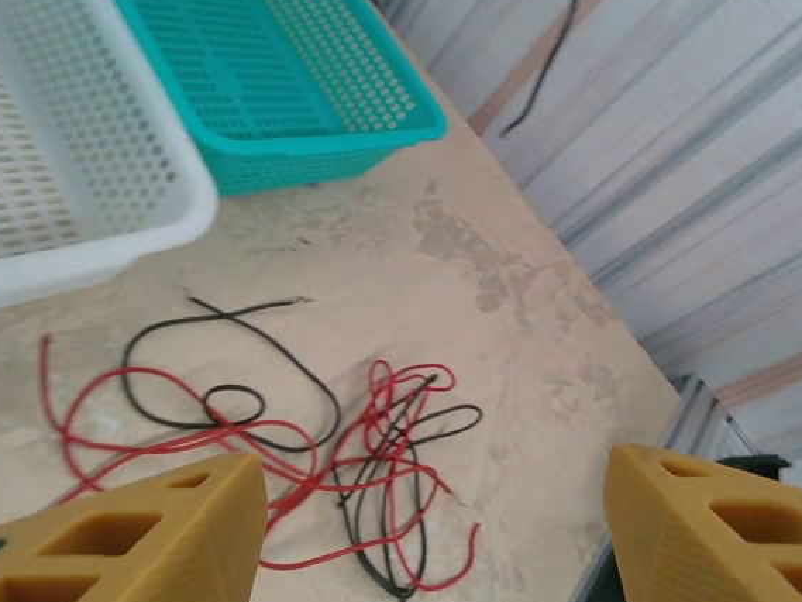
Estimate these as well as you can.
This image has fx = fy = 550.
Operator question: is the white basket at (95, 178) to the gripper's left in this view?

yes

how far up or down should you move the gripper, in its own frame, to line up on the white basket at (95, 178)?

down: 3.5 cm

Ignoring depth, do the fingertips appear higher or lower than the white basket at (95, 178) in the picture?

lower

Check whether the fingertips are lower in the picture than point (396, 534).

no

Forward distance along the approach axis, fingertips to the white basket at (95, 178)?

29.2 cm

